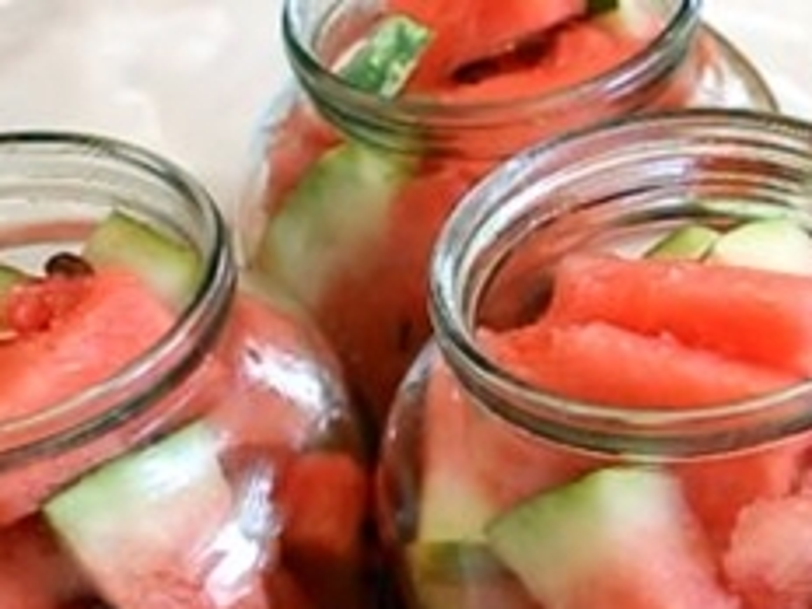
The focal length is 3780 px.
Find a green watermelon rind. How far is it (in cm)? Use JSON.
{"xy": [586, 526], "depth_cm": 65.6}
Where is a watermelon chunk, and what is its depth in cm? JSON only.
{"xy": [722, 309], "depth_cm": 67.5}
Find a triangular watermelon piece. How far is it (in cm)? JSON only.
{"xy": [187, 582], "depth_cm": 68.0}
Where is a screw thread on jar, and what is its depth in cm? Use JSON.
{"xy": [652, 197], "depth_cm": 72.6}
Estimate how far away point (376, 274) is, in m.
0.758
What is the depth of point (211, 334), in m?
0.693
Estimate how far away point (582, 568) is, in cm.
66.0
